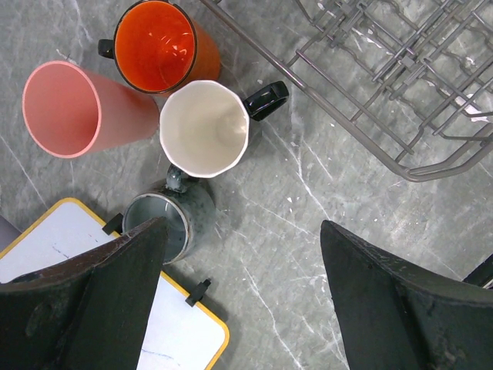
When the grey mug near (177, 198) and the pink tumbler are slid together sideways, which edge of the pink tumbler makes contact, right or left?
[A] right
[B] left
-> [A]
To shrink the gap between the grey mug near (177, 198) and the pink tumbler, which way in the picture should the grey mug near (177, 198) be slid, left or right?
[A] right
[B] left
-> [B]
If we cropped this photo down to only its left half, would the orange mug near (159, 49) still be in it?
[A] no
[B] yes
-> [B]
